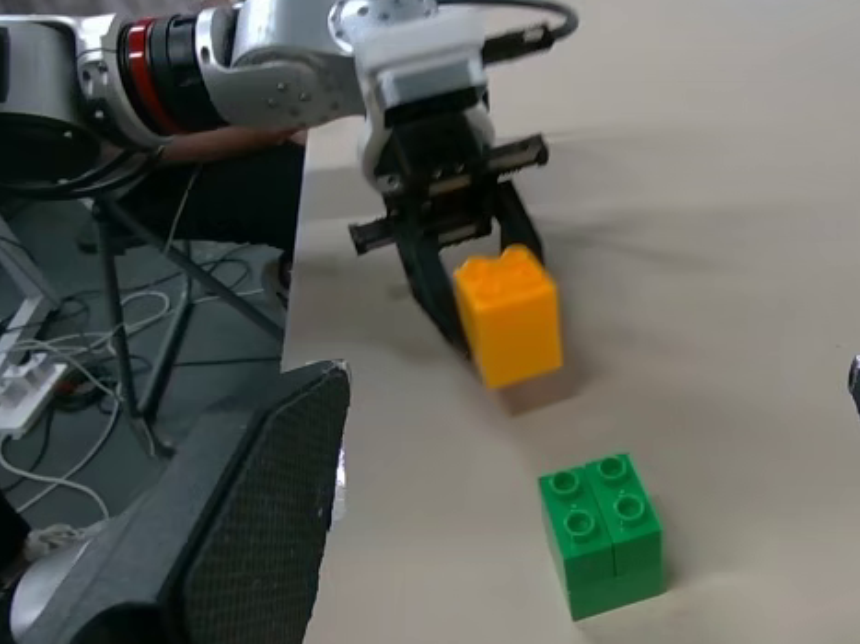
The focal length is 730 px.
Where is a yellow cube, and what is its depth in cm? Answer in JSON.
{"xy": [507, 297], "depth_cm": 25.4}
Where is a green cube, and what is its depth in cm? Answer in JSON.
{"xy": [575, 529], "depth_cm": 20.7}
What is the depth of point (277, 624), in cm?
7.2
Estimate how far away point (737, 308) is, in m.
0.324
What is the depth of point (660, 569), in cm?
21.6
